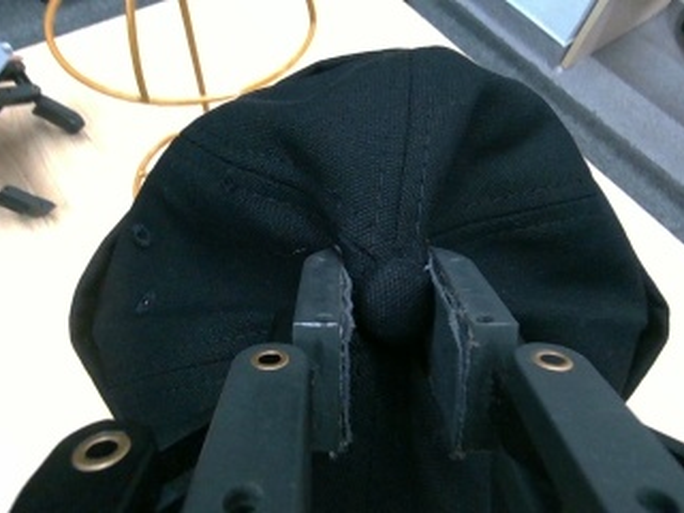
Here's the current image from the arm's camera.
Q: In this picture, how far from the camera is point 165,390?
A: Around 113 millimeters.
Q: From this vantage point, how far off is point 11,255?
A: Around 389 millimeters.
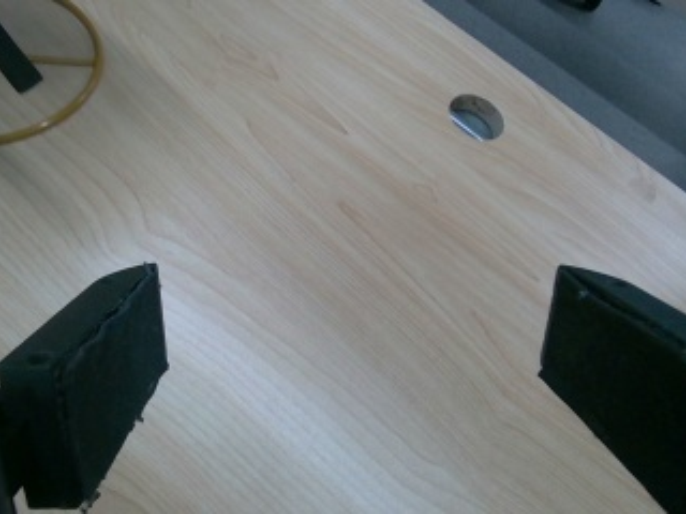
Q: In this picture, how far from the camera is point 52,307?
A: Around 250 millimeters.
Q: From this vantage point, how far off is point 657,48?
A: Around 1680 millimeters.
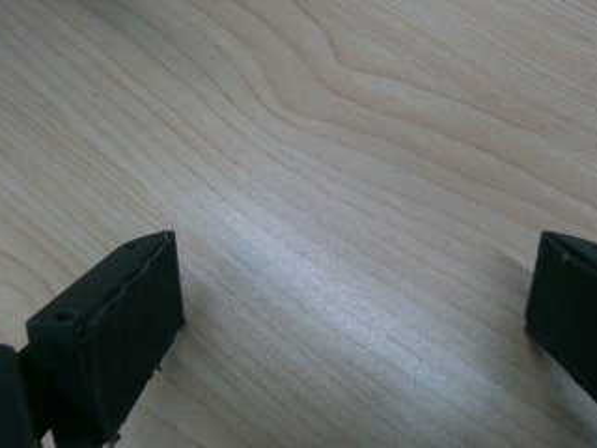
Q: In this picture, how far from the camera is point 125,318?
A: Around 67 millimeters.
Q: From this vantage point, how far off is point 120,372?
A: Around 66 millimeters.
